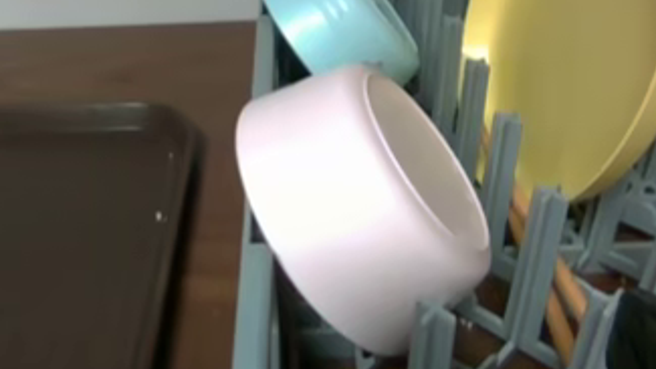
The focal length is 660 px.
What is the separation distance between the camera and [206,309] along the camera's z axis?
1.063ft

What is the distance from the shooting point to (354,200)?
0.731 ft

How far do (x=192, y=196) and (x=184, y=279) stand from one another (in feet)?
0.222

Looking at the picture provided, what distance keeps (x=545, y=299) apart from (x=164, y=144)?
0.862 ft

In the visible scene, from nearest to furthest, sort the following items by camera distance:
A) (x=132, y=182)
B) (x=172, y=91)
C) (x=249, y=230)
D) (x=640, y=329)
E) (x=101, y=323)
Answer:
(x=640, y=329)
(x=249, y=230)
(x=101, y=323)
(x=132, y=182)
(x=172, y=91)

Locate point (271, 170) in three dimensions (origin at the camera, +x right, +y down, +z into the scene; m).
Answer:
(-0.020, -0.005, 0.230)

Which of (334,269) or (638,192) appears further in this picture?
(638,192)

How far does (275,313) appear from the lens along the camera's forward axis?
212mm

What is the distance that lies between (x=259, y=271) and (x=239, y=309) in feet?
0.055

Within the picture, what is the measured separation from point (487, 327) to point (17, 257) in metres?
0.242

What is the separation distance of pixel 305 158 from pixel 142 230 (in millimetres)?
170

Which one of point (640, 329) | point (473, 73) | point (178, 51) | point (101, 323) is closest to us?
point (640, 329)

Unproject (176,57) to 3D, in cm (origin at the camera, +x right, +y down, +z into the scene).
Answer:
(-13.0, -10.9, 54.6)

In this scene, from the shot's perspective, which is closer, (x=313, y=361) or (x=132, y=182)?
(x=313, y=361)

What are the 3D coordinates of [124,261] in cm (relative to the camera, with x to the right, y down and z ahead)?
(-10.9, 4.1, 34.6)

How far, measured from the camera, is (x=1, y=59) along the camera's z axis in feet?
1.777

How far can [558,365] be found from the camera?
0.947 feet

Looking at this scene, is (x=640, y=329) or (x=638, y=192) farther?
(x=638, y=192)

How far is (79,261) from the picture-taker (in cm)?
34.6

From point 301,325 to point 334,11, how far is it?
0.171 m

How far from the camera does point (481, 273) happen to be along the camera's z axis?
0.248 meters

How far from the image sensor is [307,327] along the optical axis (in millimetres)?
293

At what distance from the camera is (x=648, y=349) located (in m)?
0.092
